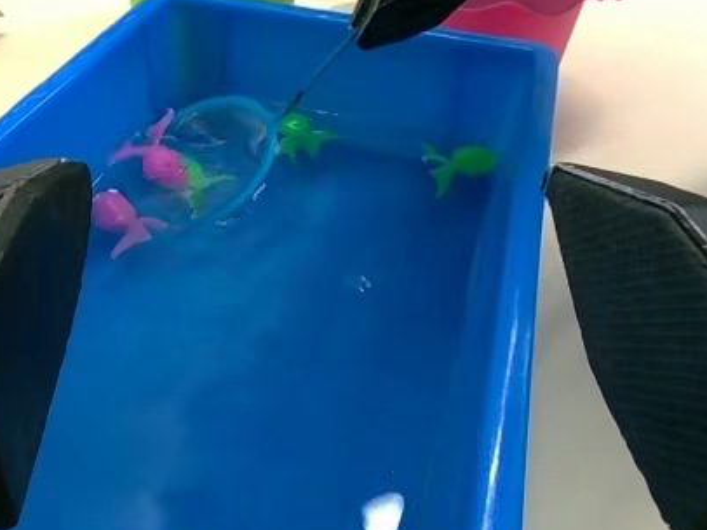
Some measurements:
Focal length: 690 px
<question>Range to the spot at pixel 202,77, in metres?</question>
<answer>~0.34 metres.</answer>
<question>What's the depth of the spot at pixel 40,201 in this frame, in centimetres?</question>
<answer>~7 centimetres.</answer>
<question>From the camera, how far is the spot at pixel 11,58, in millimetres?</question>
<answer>~432 millimetres.</answer>
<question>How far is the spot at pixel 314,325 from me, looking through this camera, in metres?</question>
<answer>~0.26 metres.</answer>
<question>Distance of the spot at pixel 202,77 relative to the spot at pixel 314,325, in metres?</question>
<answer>~0.16 metres.</answer>
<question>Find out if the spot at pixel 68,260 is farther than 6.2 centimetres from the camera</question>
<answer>Yes.</answer>
